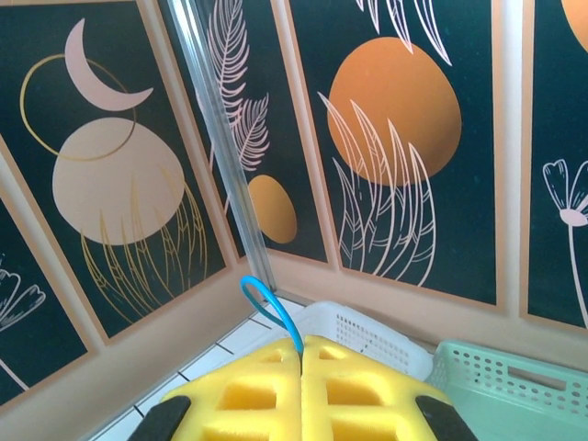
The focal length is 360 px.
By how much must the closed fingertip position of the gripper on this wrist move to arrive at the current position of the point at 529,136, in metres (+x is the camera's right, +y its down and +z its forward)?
(0.288, -0.142, 0.349)

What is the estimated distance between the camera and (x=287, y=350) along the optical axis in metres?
0.082

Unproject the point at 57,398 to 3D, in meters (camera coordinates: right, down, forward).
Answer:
(-0.448, 0.330, 0.681)

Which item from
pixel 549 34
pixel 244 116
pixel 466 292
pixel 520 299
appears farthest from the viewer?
pixel 244 116

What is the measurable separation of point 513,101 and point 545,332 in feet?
1.115

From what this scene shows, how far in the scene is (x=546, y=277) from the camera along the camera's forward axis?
499 mm

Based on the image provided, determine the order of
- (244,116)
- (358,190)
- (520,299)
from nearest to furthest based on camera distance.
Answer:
(520,299)
(358,190)
(244,116)

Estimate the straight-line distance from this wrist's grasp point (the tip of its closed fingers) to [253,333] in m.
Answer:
0.774

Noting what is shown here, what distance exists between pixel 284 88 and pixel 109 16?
35.4 cm

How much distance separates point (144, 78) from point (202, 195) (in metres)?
0.274

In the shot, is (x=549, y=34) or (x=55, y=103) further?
(x=55, y=103)

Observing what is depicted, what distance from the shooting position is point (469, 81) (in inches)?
18.13

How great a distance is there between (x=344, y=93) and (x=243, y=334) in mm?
562

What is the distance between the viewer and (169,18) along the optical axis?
2.461 ft

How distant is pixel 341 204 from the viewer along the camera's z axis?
710 mm

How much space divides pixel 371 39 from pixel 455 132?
0.597ft

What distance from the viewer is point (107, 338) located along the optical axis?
73.7 centimetres

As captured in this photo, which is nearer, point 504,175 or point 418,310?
point 504,175

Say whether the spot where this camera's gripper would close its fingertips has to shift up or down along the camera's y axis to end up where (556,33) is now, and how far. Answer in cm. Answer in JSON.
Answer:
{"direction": "up", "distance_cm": 23.9}

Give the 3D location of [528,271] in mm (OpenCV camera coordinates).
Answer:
(335, 67, 512)

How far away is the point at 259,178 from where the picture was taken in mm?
857

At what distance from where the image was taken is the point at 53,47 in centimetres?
61.9

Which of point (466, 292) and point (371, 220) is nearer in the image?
point (466, 292)

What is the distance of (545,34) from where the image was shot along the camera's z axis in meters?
0.391

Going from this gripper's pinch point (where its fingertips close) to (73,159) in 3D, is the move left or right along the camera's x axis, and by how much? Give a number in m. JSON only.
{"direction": "left", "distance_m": 0.406}

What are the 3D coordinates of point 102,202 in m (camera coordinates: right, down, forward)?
(-0.374, -0.043, 0.705)

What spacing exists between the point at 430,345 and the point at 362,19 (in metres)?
0.582
